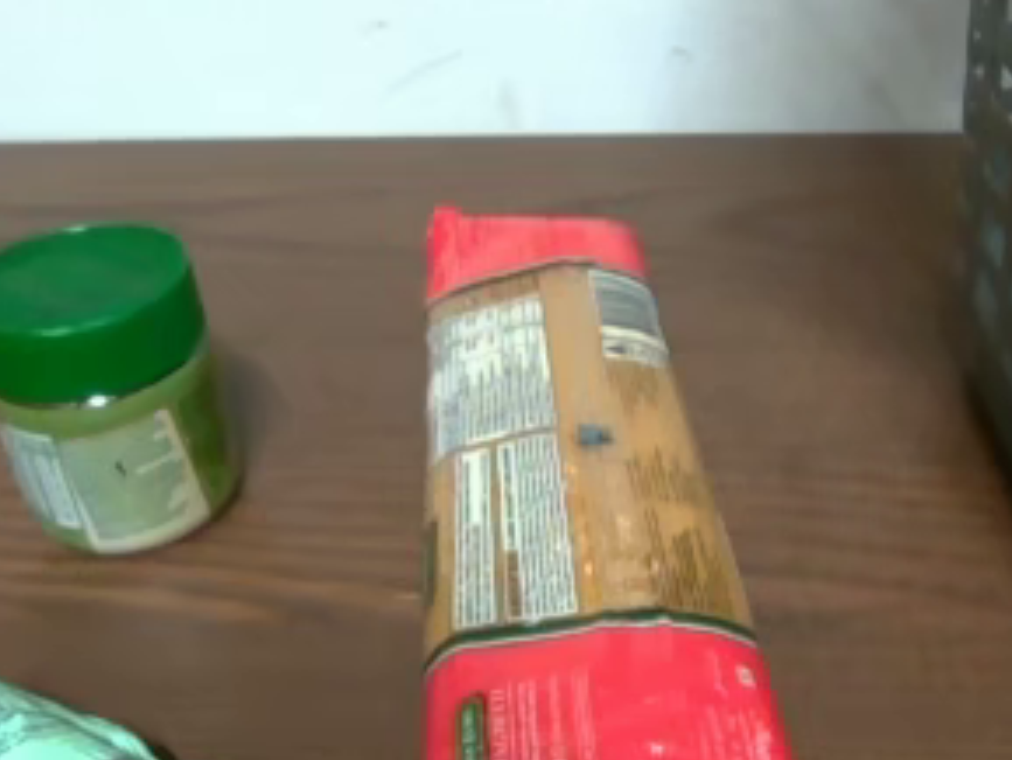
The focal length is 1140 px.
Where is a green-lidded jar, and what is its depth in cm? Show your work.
Position in the image: (75, 306)
Edges: (58, 233), (147, 543)
Size in pixels = sqrt((147 - 58)^2 + (543 - 233)^2) = 323 px
Real size: about 9.8 cm
Distance from the camera = focal length * real size / size in pixels = 1140 * 9.8 / 323 = 34.6 cm
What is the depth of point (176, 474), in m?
0.34
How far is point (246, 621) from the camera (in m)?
0.33
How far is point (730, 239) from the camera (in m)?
0.51
